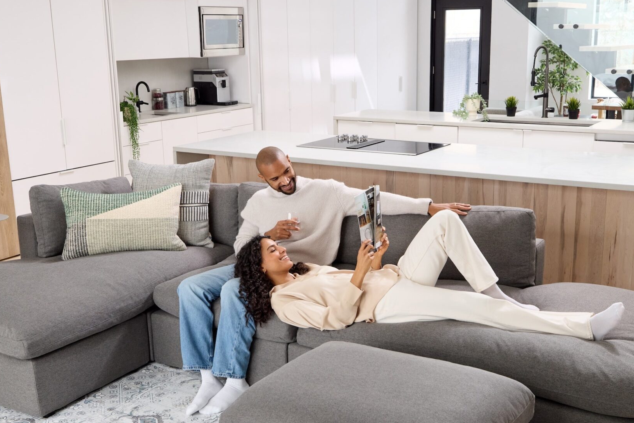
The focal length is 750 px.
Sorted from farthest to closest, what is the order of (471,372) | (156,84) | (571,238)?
(156,84) > (571,238) > (471,372)

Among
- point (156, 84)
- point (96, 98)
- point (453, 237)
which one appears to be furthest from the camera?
point (156, 84)

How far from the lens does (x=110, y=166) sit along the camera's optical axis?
5806 mm

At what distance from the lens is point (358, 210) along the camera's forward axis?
3.44 m

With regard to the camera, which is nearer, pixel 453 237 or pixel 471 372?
pixel 471 372

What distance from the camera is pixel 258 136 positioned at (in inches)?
205

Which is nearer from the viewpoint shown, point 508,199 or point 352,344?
point 352,344

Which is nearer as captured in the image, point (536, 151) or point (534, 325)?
point (534, 325)

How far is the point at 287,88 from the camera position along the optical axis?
762cm

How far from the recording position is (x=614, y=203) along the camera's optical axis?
134 inches

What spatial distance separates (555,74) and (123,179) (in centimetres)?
573

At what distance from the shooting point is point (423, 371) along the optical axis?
229 cm

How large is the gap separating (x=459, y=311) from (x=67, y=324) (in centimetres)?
155

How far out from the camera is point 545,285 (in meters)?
3.26

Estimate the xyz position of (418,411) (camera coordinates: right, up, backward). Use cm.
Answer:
(28, -55, -204)

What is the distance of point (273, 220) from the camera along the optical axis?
3376 mm

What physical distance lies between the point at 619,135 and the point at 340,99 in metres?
3.92

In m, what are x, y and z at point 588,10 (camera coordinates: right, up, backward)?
(2.03, 1.50, -5.60)

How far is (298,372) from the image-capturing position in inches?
91.9

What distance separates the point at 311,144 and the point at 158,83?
271 centimetres

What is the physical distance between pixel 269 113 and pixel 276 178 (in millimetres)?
4136

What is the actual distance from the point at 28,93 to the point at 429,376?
3912 millimetres

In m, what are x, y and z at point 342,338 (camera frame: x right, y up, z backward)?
(0.10, -0.48, -2.81)
